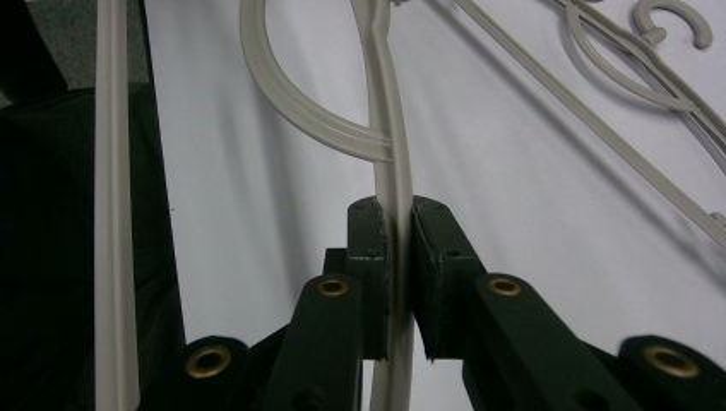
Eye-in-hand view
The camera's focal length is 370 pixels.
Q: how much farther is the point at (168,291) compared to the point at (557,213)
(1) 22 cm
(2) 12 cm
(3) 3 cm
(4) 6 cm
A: 4
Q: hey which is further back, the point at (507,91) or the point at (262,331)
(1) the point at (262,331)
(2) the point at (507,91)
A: 2
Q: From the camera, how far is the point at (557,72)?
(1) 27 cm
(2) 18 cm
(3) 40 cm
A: 1
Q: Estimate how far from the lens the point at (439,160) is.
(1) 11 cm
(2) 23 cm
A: 2
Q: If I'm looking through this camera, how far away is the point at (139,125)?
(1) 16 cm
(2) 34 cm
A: 2
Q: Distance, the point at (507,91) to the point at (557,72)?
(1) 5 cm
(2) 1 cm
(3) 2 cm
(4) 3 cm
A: 1
